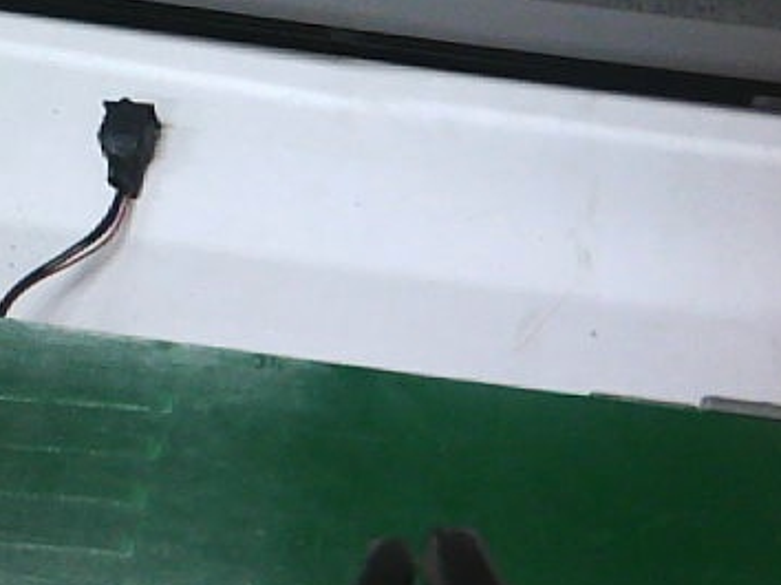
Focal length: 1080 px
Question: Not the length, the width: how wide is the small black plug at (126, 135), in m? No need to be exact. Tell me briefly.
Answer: Looks like 0.02 metres.

